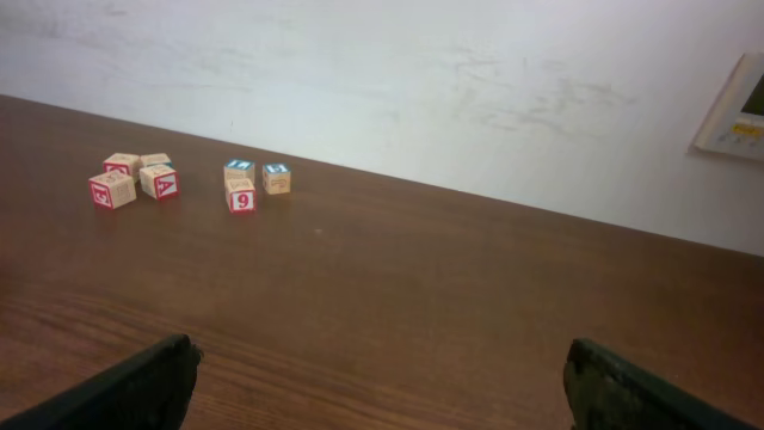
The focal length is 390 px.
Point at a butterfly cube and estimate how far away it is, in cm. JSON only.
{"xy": [160, 180], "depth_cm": 45.8}
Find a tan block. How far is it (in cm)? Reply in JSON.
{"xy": [112, 185], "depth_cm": 42.4}
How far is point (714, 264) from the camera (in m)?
0.546
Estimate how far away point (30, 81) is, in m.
0.675
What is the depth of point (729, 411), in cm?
32.0
